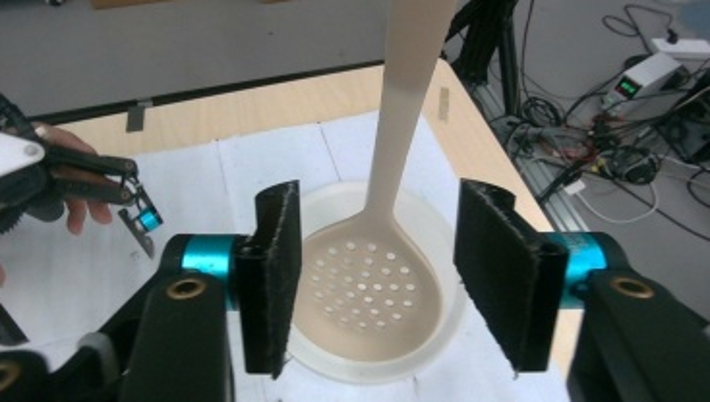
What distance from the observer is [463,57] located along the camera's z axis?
4.530 ft

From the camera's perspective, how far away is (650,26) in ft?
5.835

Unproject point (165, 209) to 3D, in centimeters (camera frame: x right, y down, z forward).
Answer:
(-20.6, 0.9, 44.7)

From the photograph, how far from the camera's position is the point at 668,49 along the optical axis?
1643 mm

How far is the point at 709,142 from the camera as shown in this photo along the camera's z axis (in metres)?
1.303

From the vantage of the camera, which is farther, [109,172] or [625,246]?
[625,246]

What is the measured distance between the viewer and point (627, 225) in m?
1.258

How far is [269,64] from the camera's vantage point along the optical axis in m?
1.503

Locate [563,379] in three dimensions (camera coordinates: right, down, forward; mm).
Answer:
(184, 158, 378)

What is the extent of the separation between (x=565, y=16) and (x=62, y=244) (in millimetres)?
1993

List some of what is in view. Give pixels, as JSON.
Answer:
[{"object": "spoon", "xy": [372, 287]}]

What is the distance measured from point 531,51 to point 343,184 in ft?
4.911

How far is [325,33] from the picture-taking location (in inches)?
63.51

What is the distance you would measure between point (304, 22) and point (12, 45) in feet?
3.556

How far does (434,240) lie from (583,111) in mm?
1325

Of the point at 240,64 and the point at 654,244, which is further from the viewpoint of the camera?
the point at 240,64

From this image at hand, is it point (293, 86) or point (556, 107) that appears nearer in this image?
point (293, 86)

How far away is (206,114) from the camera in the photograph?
0.544m
